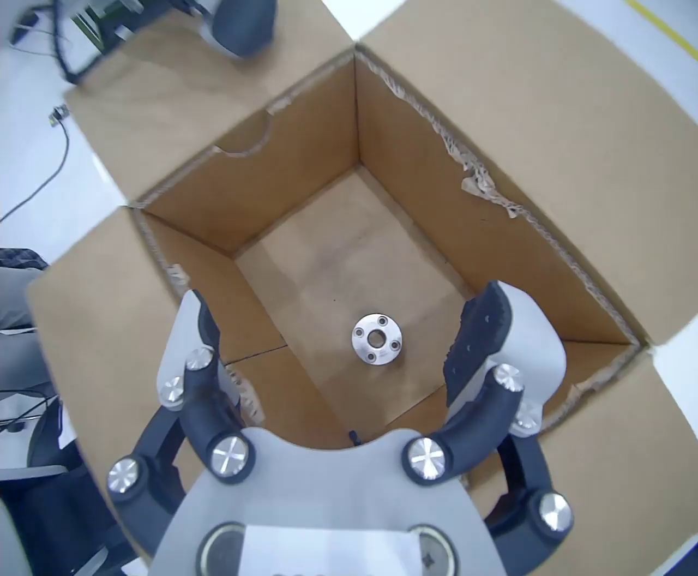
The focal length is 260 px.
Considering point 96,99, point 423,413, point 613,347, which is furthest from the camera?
point 423,413

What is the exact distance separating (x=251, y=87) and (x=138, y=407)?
0.25 metres

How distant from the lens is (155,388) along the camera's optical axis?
173 millimetres

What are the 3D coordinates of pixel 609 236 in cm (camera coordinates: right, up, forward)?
(16.7, 2.7, 14.7)

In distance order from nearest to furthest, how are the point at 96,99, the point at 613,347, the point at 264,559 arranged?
1. the point at 264,559
2. the point at 613,347
3. the point at 96,99

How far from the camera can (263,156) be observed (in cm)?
24.2

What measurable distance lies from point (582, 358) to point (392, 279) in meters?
0.19

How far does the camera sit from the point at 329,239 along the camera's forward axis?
0.34m

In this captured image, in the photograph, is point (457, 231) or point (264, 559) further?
point (457, 231)

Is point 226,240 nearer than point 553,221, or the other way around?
point 553,221

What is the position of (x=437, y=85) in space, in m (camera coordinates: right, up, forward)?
(0.071, 0.139, 0.179)

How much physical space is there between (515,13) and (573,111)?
8.8 centimetres

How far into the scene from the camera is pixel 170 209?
0.23 meters

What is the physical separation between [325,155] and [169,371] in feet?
0.90

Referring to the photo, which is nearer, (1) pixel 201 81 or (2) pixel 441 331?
(1) pixel 201 81

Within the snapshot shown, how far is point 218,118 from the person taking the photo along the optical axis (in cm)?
20.0

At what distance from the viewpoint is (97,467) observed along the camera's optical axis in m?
0.17

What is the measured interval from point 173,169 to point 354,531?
24.4cm

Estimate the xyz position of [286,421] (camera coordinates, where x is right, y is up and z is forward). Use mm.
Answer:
(-42, -112, 203)

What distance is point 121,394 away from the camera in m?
0.17

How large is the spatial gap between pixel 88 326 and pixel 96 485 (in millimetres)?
623

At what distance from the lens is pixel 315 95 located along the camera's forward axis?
218 mm

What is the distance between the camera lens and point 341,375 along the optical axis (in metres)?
0.31
